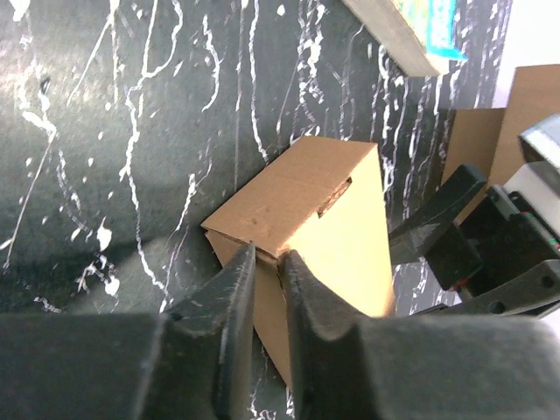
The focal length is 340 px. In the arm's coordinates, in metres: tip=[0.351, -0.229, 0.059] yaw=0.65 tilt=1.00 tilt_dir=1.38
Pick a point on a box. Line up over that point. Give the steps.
Box: at (316, 203)
Going straight down, the gripper lands at: (229, 241)
Gap right in the picture ~ 0.027 m
Gap up in the picture ~ 0.020 m
Picture right, in the arm's axes = (cos(yaw), sin(yaw)) = (cos(0.65), sin(0.65)) = (0.796, 0.605)
Picture up, in the arm's axes = (-sin(yaw), cos(yaw)) = (-0.605, 0.796)
Move = gap right * picture right + gap up * picture up = 0.027 * (0.796, 0.605) + 0.020 * (-0.605, 0.796) = (0.009, 0.032) m
Goal = tip + move = (0.351, -0.229) + (0.009, 0.032) = (0.360, -0.197) m
Distance to move = sqrt(0.009**2 + 0.032**2) = 0.033 m
Lined up already (within 0.02 m)? 0.033 >= 0.02, so no
